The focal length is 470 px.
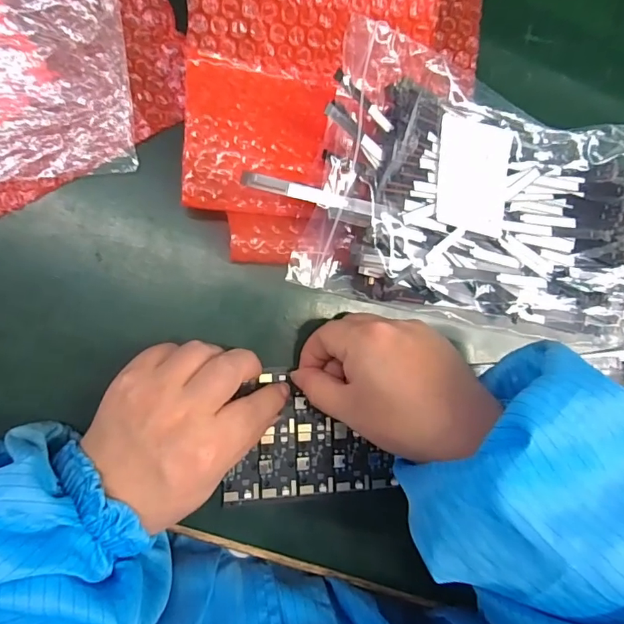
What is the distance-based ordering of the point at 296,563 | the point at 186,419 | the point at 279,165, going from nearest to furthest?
the point at 186,419
the point at 279,165
the point at 296,563

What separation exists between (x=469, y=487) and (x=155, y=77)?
27.2cm

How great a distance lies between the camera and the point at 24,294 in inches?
10.07

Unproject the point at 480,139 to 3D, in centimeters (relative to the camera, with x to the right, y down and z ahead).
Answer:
(10.5, -10.9, 29.8)

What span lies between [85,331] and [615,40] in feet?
1.328

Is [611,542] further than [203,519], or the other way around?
[203,519]

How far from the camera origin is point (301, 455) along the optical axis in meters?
0.289

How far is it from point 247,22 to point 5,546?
280 mm

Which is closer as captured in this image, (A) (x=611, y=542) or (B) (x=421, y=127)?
(A) (x=611, y=542)

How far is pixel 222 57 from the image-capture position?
0.252 meters

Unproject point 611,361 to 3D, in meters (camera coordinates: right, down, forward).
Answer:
(0.196, 0.031, 0.326)

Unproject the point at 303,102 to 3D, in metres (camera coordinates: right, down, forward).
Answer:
(-0.005, -0.124, 0.271)

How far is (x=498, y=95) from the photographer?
30.7 cm

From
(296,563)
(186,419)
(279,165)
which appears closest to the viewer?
(186,419)

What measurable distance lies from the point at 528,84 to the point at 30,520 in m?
0.376

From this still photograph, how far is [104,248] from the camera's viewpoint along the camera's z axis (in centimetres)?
26.8

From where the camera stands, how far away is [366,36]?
259mm

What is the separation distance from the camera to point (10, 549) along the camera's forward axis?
186 millimetres

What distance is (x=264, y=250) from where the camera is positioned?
266 millimetres

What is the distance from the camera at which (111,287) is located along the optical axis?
0.271 m

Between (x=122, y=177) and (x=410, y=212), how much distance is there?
17.0 centimetres

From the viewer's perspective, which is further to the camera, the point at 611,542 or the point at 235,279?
the point at 235,279

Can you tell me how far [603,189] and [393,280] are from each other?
0.545 ft
